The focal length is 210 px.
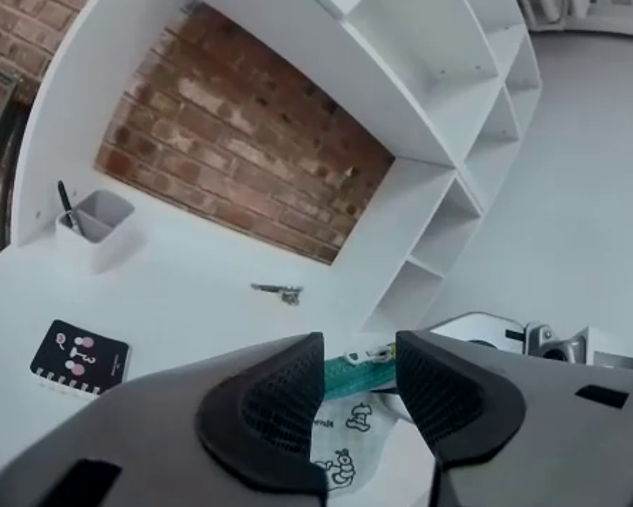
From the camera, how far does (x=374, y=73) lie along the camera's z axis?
28.1 centimetres

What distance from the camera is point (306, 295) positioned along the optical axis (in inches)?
24.99

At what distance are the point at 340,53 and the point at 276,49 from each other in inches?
7.51

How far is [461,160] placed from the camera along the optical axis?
1.378 feet

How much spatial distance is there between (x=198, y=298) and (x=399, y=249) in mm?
452

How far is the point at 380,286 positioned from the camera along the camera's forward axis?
0.527m

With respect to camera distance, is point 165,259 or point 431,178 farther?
point 431,178

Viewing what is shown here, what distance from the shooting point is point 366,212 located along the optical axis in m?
0.646

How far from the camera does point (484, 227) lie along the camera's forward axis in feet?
2.390

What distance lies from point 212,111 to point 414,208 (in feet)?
1.857

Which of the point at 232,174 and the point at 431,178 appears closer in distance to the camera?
the point at 431,178

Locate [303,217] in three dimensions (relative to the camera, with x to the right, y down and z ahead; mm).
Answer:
(-43, -116, 692)

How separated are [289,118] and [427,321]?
0.916 meters

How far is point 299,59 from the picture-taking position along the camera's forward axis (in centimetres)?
36.1

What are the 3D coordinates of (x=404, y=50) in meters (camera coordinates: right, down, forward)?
(0.242, -0.607, 0.442)

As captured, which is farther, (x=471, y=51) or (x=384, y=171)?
(x=384, y=171)

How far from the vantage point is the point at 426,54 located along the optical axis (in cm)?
43.8

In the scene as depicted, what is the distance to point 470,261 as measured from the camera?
2.465 ft

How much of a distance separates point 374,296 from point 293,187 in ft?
1.280

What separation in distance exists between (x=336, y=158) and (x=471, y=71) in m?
0.502

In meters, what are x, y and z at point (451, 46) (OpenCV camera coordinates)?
(0.346, -0.562, 0.352)
